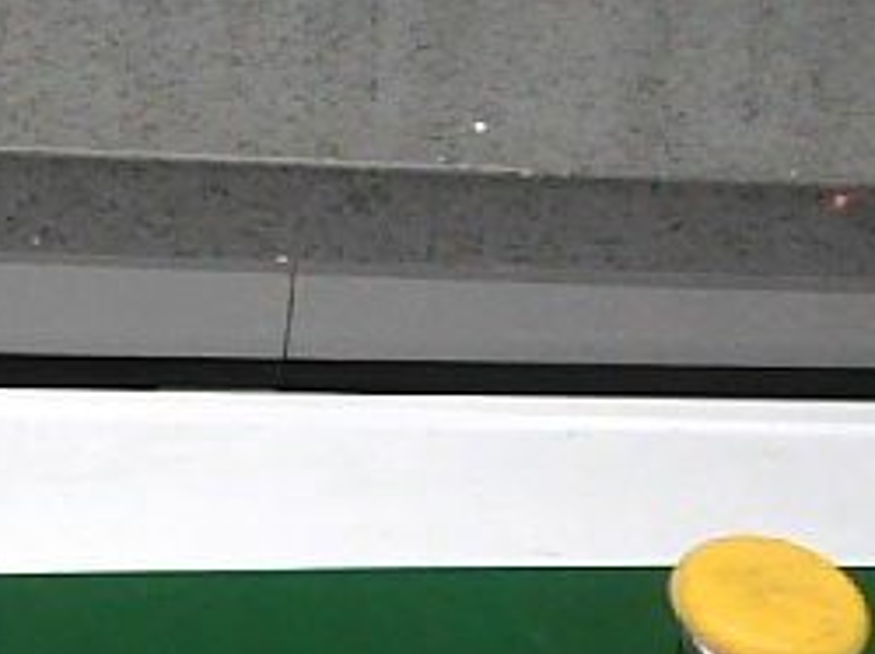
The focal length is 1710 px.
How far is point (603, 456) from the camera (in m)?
0.615
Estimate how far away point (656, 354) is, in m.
0.648
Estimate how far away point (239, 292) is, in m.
0.610
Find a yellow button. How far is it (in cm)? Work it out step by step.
Location: (771, 603)
Endpoints: (672, 574), (865, 639)
Span in the image = √((865 − 672)² + (639 − 574)²) = 204 px
True span ≈ 3.8 cm
Distance = focal length × true span / span in the image = 1710 × 3.8 / 204 = 31.9 cm
